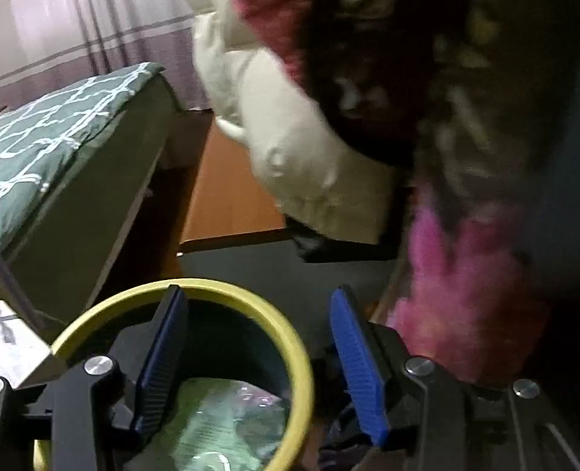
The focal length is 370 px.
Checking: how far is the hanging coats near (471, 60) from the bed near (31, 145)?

Roughly 144.1 centimeters.

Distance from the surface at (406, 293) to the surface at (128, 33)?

Roughly 303.4 centimeters.

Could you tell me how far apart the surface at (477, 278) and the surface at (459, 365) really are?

Roughly 4.5 centimeters.

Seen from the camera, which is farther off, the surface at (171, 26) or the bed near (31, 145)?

The surface at (171, 26).

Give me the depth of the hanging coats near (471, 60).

Roughly 10.1 centimeters.

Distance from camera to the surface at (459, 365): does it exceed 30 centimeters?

No.

